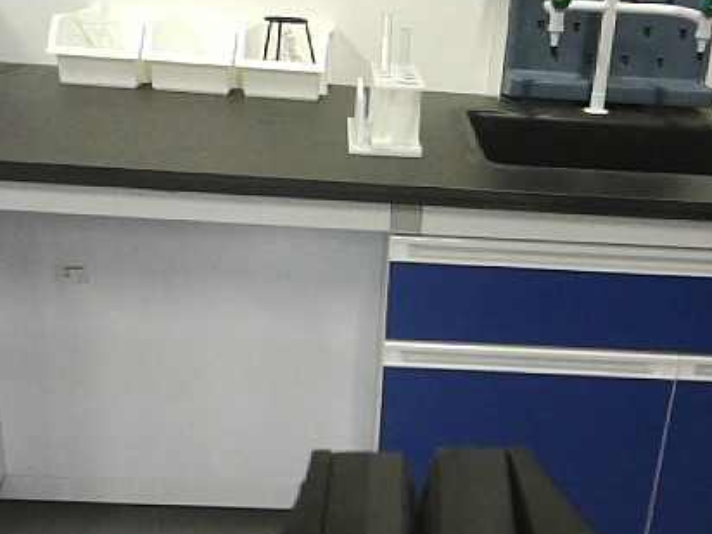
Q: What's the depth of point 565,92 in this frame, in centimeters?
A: 159.4 cm
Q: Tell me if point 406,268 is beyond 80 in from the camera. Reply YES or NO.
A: NO
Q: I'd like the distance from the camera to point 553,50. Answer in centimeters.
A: 164.7 cm
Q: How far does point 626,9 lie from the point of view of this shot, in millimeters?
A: 1492 mm
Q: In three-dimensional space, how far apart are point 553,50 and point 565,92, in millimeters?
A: 106 mm
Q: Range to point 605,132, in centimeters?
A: 150.9 cm
